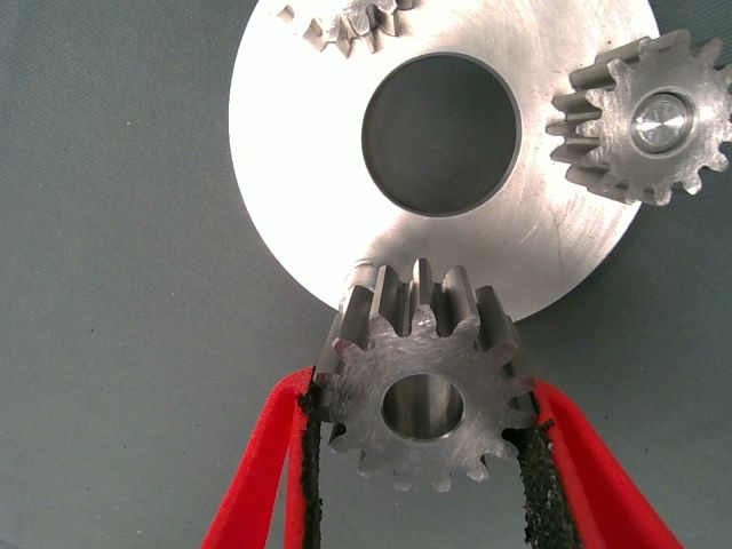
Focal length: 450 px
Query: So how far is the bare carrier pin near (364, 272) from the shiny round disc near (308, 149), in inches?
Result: 1.7 inches.
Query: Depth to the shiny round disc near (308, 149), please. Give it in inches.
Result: 5.6 inches.
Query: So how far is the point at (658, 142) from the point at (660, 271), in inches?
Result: 2.4 inches.
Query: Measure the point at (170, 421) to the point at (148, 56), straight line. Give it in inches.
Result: 5.4 inches.
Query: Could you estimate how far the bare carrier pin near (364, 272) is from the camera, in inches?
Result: 5.9 inches.
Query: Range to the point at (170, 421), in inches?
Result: 7.2 inches.
